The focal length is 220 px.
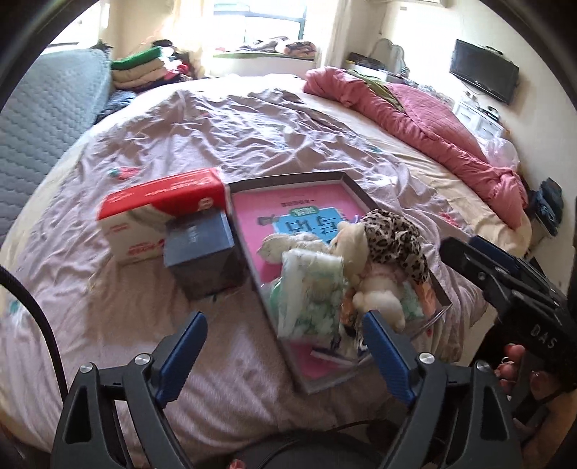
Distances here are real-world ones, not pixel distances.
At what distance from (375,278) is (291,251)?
0.299 feet

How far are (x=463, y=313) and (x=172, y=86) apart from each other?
1.907 m

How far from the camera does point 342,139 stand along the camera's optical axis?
0.548 meters

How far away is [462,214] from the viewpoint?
43.6 cm

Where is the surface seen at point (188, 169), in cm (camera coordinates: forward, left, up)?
(40.0, 20.1, 16.9)

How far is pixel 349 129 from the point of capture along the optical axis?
663 mm

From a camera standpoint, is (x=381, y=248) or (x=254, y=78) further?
(x=254, y=78)

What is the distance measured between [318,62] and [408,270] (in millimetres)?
3306

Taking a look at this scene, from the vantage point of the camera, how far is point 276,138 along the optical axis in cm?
54.0

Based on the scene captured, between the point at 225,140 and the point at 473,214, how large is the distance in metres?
0.705

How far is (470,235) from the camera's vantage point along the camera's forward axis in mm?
356

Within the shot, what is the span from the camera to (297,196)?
36.8 cm

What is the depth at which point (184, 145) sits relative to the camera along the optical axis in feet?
1.484

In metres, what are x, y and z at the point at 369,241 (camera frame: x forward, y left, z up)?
(0.215, -0.084, 0.011)

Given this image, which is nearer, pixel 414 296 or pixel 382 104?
pixel 414 296

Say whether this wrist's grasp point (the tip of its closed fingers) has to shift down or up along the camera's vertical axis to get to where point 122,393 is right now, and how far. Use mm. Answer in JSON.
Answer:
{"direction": "down", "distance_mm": 17}

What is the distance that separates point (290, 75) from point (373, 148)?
72.81 inches

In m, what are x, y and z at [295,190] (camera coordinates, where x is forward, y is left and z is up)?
(0.376, -0.015, 0.108)

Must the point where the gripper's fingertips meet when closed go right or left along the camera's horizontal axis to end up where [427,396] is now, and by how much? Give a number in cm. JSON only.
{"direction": "right", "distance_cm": 4.5}

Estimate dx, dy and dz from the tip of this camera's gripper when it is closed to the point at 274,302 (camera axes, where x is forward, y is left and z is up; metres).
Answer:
(0.088, 0.011, -0.015)

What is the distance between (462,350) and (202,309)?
1.362ft

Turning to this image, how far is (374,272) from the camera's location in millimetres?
213

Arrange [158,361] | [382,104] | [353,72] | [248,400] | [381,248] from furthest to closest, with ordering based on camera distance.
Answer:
[353,72] → [382,104] → [381,248] → [248,400] → [158,361]

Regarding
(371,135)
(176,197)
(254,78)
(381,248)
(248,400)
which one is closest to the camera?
(248,400)

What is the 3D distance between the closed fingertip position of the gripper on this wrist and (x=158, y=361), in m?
0.080

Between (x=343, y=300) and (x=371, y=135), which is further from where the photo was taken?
(x=371, y=135)

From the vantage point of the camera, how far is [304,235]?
0.286 meters
